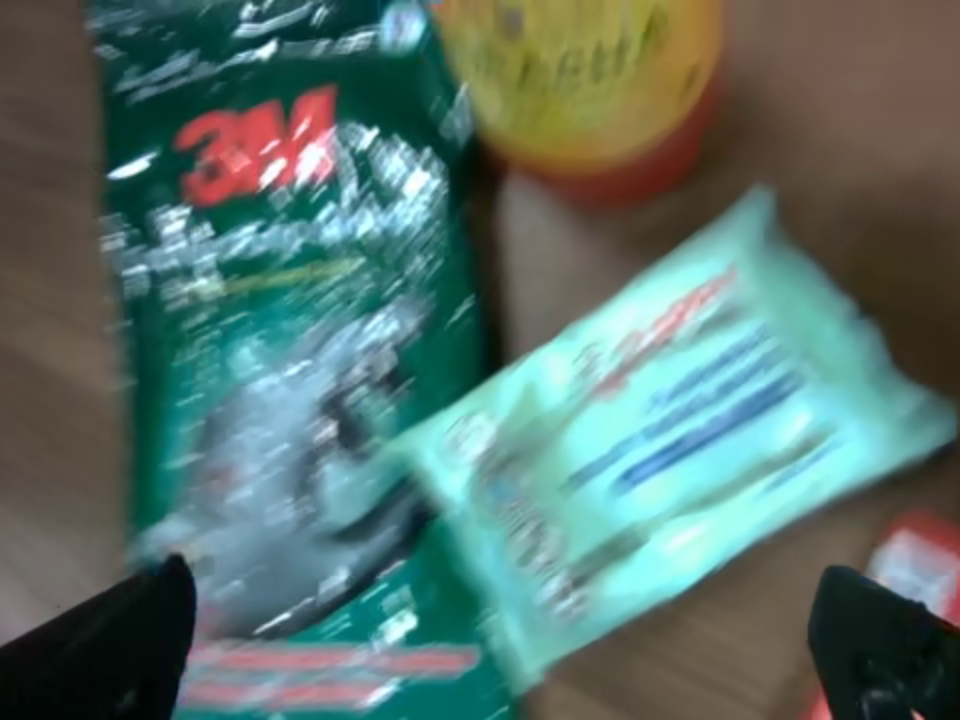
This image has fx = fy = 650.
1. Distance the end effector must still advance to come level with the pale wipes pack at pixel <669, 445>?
About 0.064 meters.
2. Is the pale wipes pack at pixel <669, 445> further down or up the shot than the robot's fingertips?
Up.
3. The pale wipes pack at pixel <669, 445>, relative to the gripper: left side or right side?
Right.
